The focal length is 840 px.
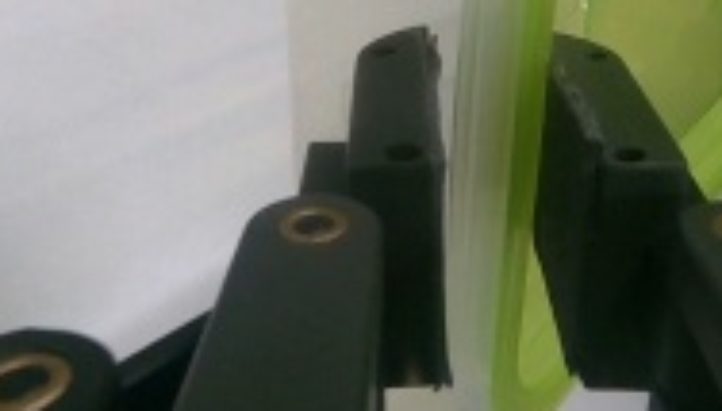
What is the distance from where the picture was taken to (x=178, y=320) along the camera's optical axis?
0.752 ft

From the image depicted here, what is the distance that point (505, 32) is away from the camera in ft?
0.32

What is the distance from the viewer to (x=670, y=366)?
80 mm

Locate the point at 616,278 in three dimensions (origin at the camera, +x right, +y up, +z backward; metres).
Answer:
(0.027, -0.008, -0.086)

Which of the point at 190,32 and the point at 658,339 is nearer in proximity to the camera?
the point at 658,339

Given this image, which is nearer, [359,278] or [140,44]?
[359,278]

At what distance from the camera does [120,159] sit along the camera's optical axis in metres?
0.24

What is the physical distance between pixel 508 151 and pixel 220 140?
16.8cm

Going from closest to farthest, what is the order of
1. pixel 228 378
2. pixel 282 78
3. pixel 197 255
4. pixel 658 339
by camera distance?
pixel 228 378 → pixel 658 339 → pixel 197 255 → pixel 282 78

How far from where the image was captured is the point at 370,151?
0.09m

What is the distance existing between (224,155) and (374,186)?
17.7cm

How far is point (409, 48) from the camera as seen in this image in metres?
0.11

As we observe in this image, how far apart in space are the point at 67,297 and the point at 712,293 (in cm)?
18.2

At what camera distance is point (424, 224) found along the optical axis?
0.08 m

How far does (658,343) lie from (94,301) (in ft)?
0.55

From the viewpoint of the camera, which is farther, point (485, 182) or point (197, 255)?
point (197, 255)

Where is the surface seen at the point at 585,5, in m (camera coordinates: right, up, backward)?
(0.051, 0.045, -0.181)

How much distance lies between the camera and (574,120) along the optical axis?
91mm

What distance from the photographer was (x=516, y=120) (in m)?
0.10

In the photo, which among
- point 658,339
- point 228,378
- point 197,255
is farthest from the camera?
point 197,255

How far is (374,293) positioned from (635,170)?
3.2 cm

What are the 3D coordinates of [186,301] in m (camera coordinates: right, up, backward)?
(-0.047, -0.025, -0.233)

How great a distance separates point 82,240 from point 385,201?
0.16 meters
